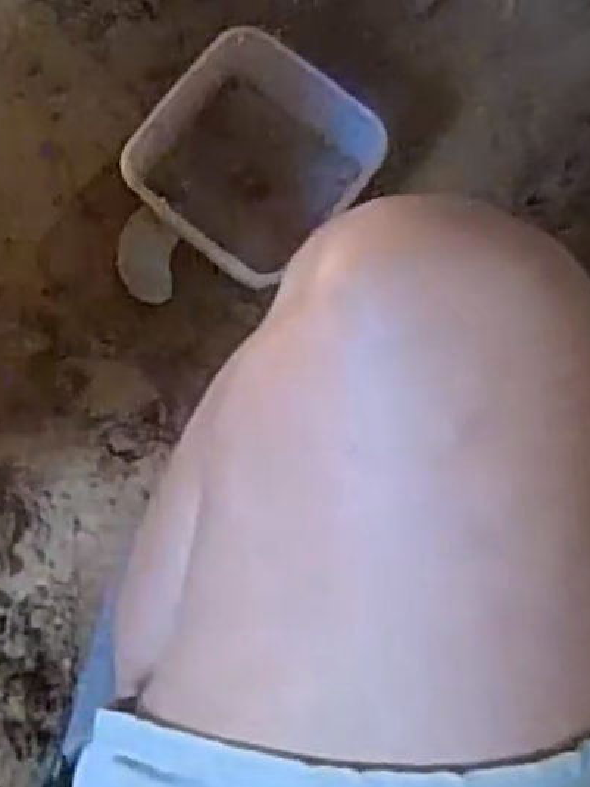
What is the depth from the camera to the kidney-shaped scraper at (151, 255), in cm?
71.0
